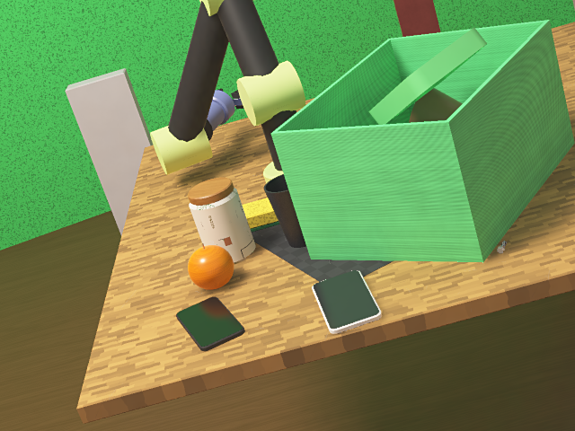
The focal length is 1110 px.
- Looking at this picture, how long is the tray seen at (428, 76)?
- 0.21 m
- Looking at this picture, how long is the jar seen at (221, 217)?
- 0.15 m
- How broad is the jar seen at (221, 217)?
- 0.08 m
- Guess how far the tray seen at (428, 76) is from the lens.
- 1.68 m
